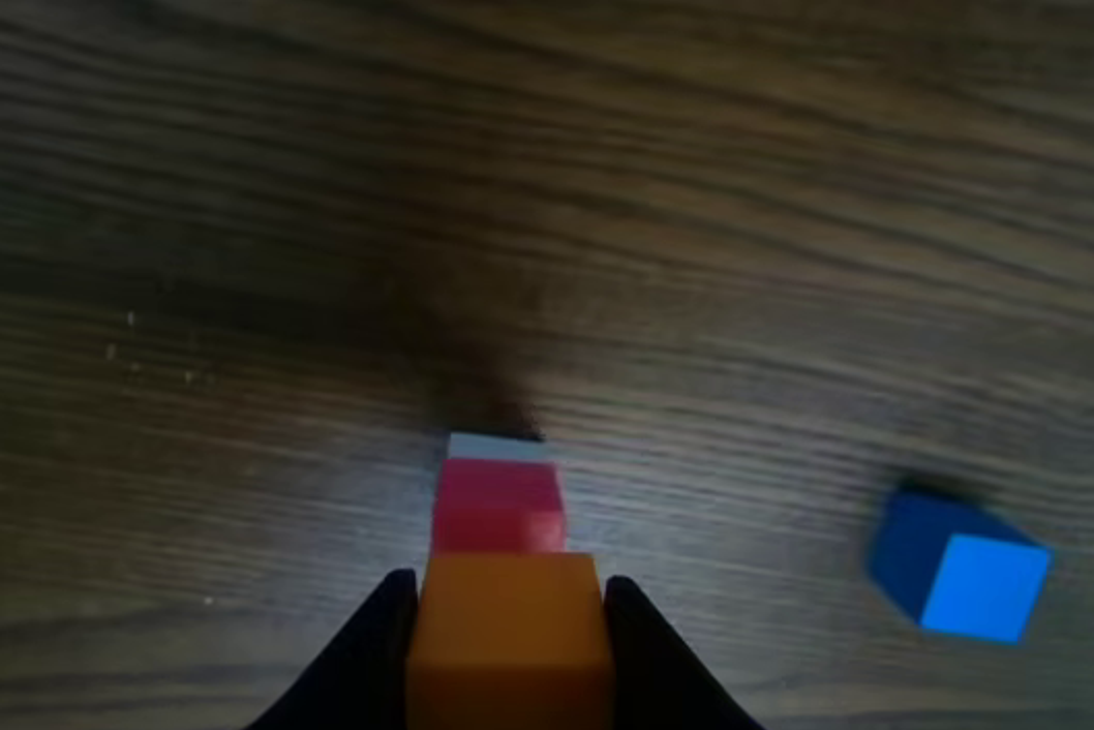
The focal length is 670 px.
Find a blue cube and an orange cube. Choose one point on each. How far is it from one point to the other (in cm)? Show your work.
Blue cube: pixel (960, 567), depth ≈ 16.1 cm
Orange cube: pixel (509, 658), depth ≈ 8.1 cm
Difference across the image ≈ 11.1 cm
Depth difference = 16.1 − 8.1 = 8.0 cm
Total distance = √(difference across the image² + depth difference²) = √(11.1² + 8.0²) = 13.7 cm
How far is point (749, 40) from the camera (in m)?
0.159
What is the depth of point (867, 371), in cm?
17.7
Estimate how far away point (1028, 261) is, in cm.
17.1
